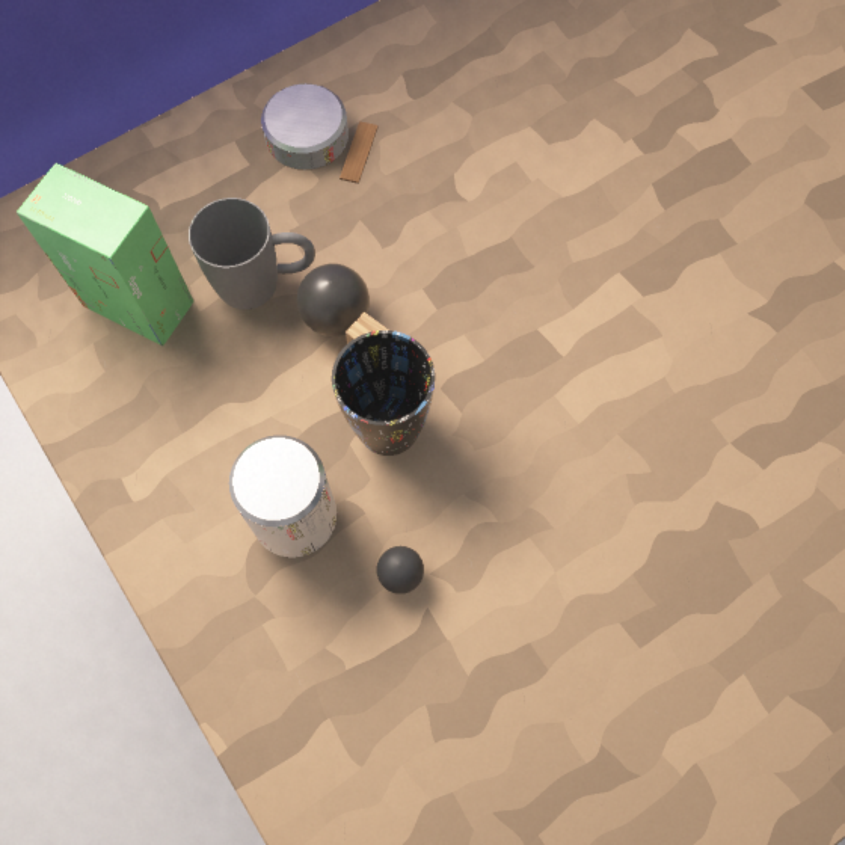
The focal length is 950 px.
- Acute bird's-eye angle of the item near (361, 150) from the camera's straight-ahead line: 16°
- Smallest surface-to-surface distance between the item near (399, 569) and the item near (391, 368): 3 inches
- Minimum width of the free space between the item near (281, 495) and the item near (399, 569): 2 inches
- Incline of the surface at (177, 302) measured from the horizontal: 90°
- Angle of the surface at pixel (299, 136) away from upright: 90°
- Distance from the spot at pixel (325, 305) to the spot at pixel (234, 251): 5 inches
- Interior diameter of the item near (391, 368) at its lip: 3 inches
